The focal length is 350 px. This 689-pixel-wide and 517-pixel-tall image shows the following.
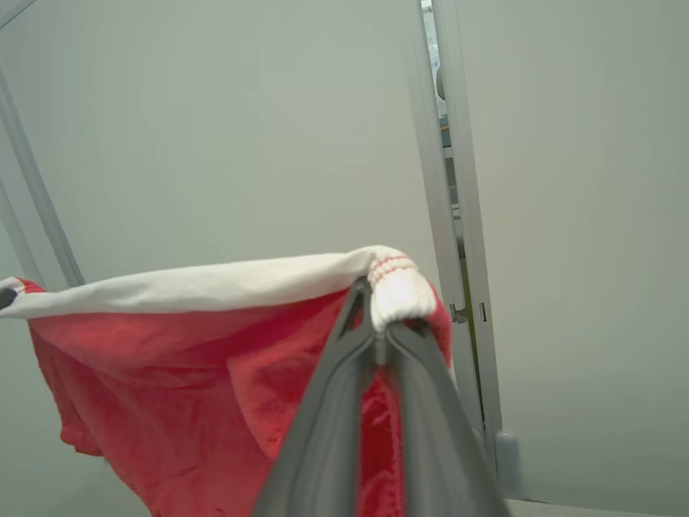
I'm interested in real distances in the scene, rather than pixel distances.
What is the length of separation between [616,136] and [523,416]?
1.239 ft

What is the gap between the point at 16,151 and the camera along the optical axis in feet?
2.384

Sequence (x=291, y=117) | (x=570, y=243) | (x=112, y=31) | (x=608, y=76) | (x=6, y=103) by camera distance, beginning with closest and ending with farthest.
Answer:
1. (x=608, y=76)
2. (x=570, y=243)
3. (x=291, y=117)
4. (x=112, y=31)
5. (x=6, y=103)

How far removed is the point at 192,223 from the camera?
23.90 inches

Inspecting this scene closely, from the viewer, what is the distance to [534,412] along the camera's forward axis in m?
0.474

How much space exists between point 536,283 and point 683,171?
0.605ft

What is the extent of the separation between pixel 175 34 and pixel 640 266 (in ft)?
2.215

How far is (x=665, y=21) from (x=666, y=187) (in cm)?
15.6

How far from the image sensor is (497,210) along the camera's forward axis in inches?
16.18

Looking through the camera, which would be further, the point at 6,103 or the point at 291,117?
the point at 6,103

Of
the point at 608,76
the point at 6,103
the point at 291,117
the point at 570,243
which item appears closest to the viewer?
the point at 608,76

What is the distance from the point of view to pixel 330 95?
0.446 metres

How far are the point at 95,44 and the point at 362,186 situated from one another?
0.502m

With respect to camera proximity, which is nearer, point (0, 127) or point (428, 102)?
point (428, 102)

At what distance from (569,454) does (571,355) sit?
0.157m

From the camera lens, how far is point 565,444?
0.468 m

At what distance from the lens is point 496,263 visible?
0.430 meters

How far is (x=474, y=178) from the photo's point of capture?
0.411m

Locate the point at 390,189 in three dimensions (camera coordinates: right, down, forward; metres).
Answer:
(0.061, -0.090, 0.459)

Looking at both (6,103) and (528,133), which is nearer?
(528,133)

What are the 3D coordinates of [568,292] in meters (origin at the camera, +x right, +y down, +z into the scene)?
(0.271, 0.041, 0.409)

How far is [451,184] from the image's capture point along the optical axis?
424 millimetres

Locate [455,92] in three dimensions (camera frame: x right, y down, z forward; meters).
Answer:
(0.127, -0.188, 0.393)
